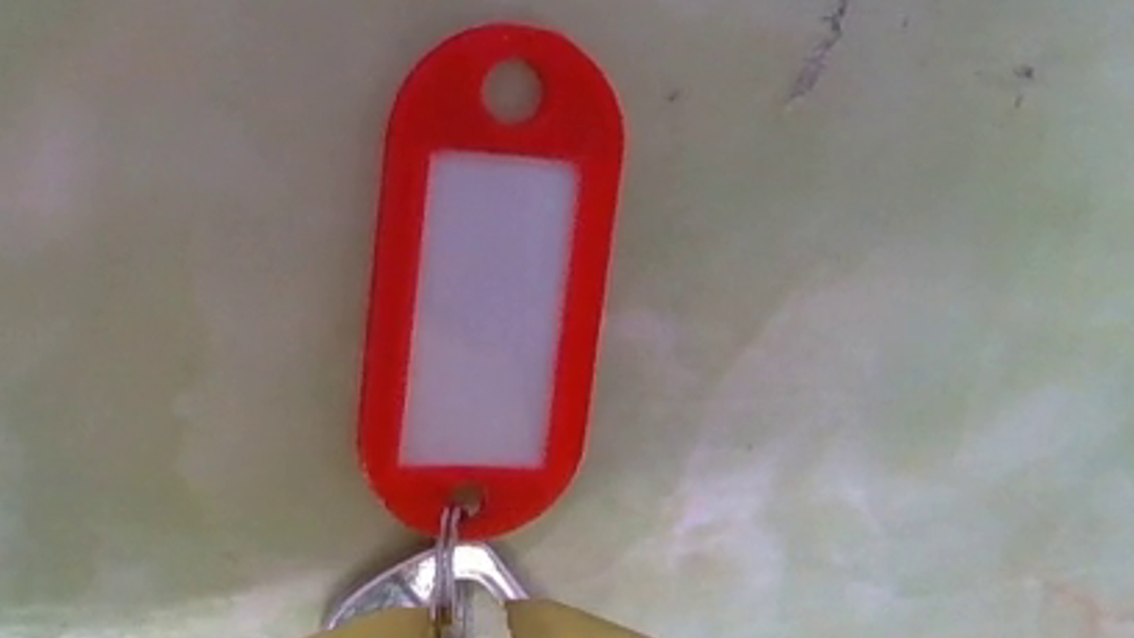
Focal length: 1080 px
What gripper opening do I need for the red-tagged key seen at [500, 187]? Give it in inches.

1in

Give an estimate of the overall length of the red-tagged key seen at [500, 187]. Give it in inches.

2in

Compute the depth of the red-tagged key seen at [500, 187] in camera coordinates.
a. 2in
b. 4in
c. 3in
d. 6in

b

